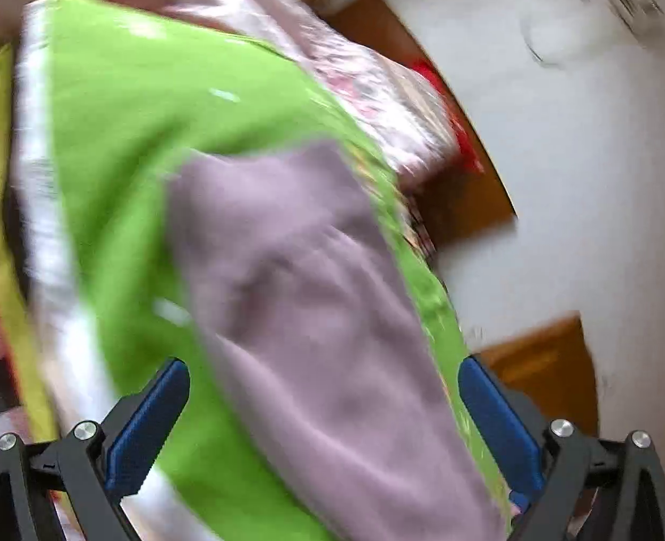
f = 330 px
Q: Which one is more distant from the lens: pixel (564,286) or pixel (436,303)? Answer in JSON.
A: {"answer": "pixel (564,286)"}
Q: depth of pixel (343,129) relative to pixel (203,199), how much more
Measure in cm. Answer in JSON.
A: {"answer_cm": 20.7}
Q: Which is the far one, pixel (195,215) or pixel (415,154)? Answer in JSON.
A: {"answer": "pixel (415,154)"}
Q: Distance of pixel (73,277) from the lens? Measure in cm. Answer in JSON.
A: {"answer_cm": 12.3}
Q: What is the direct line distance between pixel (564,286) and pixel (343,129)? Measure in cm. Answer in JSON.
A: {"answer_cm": 160.1}
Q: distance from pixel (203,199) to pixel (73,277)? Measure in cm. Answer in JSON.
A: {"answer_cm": 8.1}
